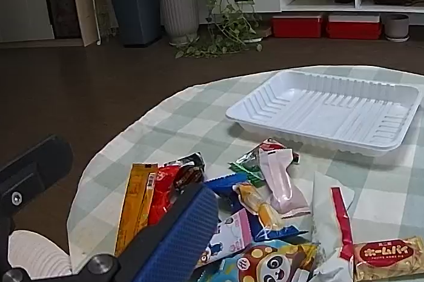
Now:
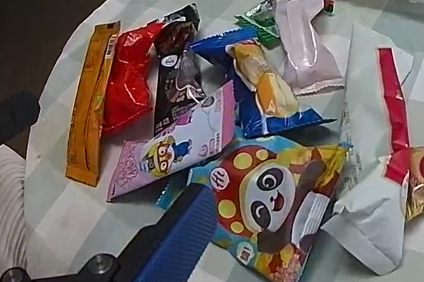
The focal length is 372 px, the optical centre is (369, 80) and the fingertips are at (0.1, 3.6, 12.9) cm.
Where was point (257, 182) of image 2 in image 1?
[267, 264]
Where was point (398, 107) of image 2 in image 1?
[345, 222]
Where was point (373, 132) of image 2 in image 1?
[331, 236]
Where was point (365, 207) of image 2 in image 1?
[330, 272]
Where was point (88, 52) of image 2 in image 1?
[129, 183]
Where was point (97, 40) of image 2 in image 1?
[137, 175]
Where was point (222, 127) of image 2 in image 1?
[242, 235]
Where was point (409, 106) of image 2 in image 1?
[352, 222]
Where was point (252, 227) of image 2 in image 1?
out of view
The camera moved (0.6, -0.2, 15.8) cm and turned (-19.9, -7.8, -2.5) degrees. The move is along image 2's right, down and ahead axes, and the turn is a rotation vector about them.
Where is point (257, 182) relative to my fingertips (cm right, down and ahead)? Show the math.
Same point in image 1: (267, 264)
Lens distortion: too large to triangulate
Depth: about 18.3 cm
Right of the camera: about -5.9 cm
Down from the camera: about 5.4 cm
From the fingertips = (right, down, depth) - fingertips = (-5.9, 5.4, 18.3) - (0.1, 3.6, 12.9) = (-6.0, 1.8, 5.4) cm
Would closing now pinch that exact spot? no
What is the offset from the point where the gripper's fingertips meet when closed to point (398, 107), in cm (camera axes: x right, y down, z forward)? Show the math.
Same point in image 1: (345, 222)
Lens distortion: too large to triangulate
Depth: about 21.6 cm
Right of the camera = (x - centre x) * depth / focal length = (398 - 369) * 21.6 / 372 = 1.7 cm
Down from the camera = (y - centre y) * depth / focal length = (107 - 80) * 21.6 / 372 = 1.6 cm
From the fingertips = (right, down, depth) - fingertips = (1.7, 1.6, 21.6) - (0.1, 3.6, 12.9) = (1.6, -2.0, 8.7) cm
Would closing now pinch that exact spot? no
